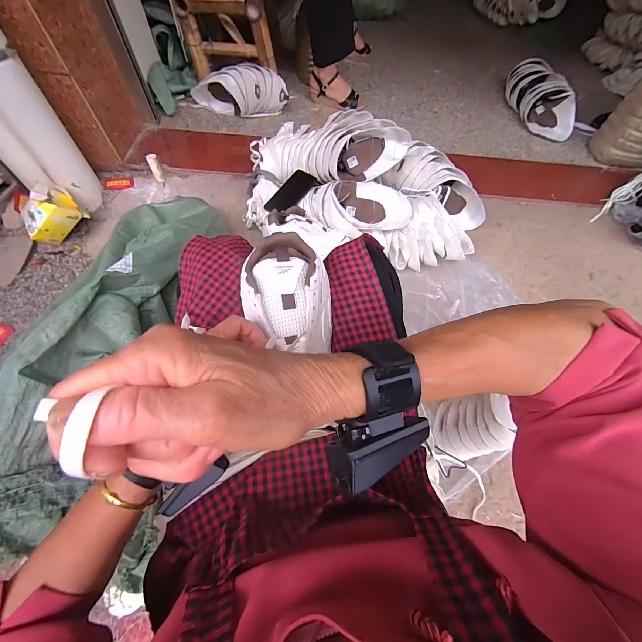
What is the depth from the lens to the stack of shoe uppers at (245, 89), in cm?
106.8
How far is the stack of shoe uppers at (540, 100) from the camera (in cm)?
117.9
